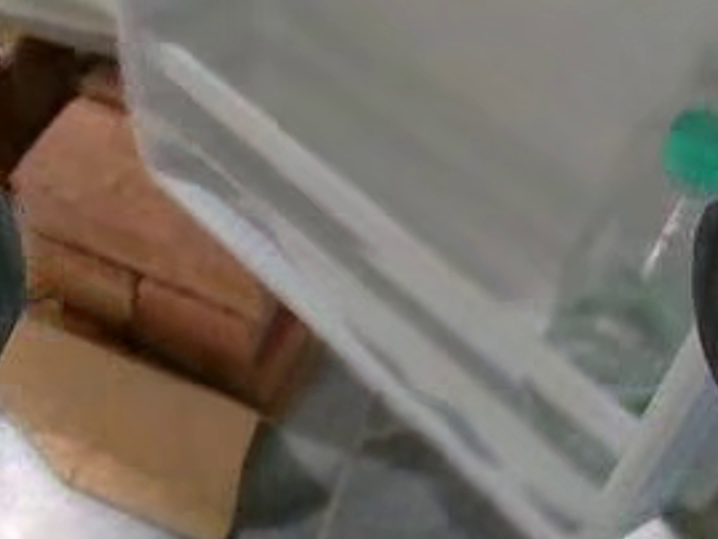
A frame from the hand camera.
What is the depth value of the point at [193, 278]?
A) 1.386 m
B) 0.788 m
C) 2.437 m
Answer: B
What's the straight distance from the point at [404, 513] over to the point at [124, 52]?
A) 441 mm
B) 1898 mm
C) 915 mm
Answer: A
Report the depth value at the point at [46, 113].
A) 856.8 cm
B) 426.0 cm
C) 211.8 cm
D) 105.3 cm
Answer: D
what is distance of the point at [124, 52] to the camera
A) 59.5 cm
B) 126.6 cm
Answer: A
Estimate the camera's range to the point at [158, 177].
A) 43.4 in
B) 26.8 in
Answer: B
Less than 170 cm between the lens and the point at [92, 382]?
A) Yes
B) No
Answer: A
